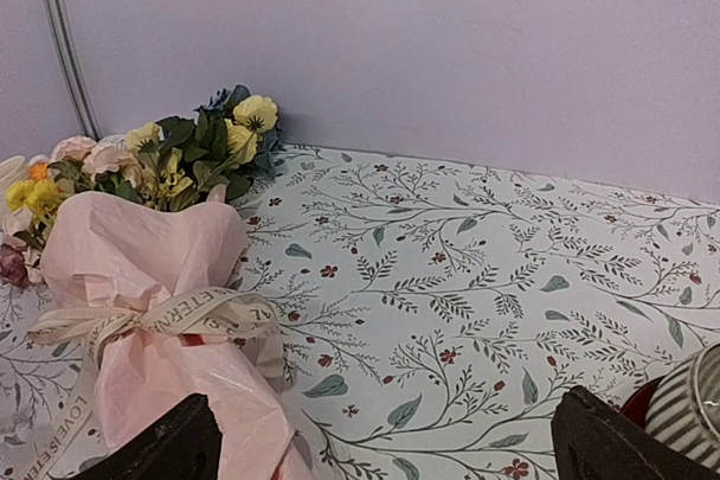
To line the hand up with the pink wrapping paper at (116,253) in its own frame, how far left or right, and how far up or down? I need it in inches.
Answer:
Left: 8.3 inches, down: 2.3 inches
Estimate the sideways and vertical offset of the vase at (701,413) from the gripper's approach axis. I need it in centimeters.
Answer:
Right: 17.9 centimeters, down: 8.2 centimeters
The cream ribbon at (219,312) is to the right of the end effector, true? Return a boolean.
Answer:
False
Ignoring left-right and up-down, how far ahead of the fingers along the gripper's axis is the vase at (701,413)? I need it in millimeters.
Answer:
31 millimeters
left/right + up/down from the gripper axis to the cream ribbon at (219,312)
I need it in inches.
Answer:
Left: 4.3 inches, down: 3.2 inches
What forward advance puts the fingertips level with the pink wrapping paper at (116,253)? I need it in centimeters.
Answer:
17.2 centimeters
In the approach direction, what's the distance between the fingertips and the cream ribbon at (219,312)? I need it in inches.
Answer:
5.5 inches
